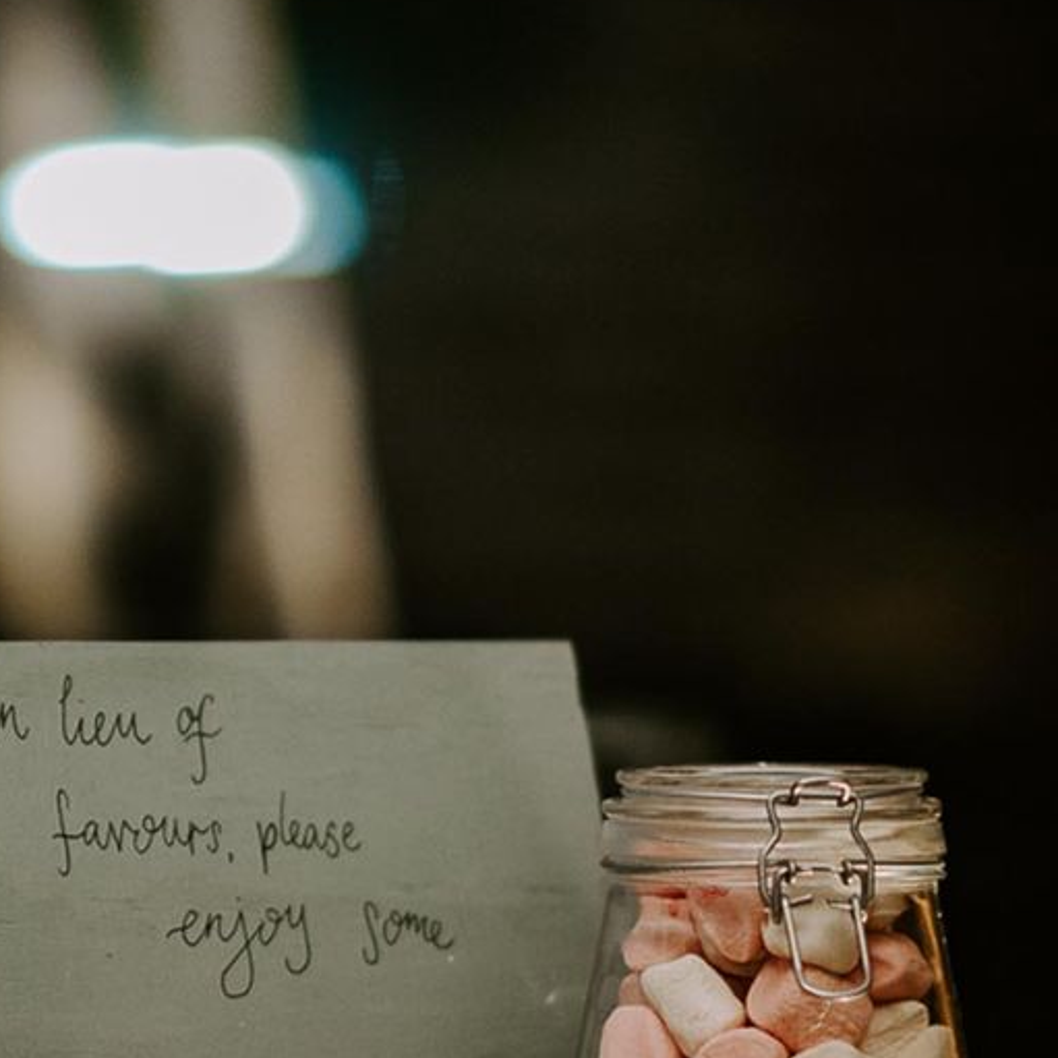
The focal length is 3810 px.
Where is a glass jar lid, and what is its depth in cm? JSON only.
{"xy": [771, 823], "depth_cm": 107.6}
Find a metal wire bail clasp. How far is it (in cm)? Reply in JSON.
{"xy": [798, 872], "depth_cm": 107.4}
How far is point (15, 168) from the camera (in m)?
1.31
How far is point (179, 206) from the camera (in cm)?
131.7
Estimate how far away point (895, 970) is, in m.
1.07
